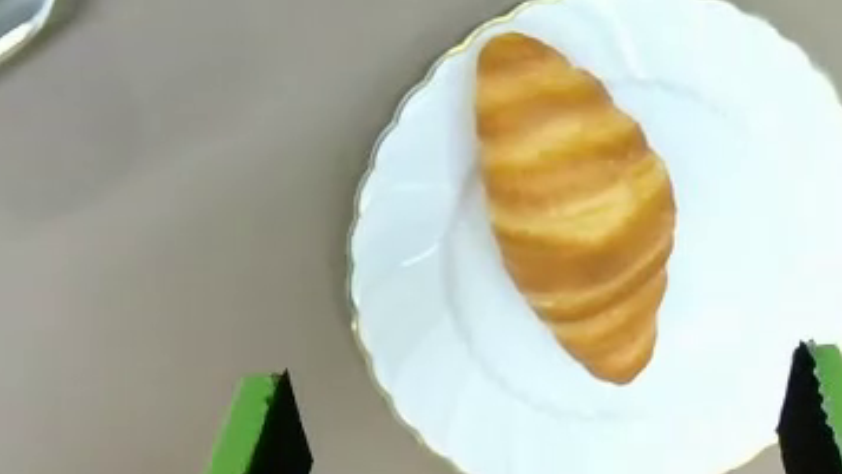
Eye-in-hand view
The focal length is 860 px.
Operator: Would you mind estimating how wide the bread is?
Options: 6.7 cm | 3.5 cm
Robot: 6.7 cm
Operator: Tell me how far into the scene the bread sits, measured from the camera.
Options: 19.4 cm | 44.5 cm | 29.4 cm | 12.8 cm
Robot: 29.4 cm
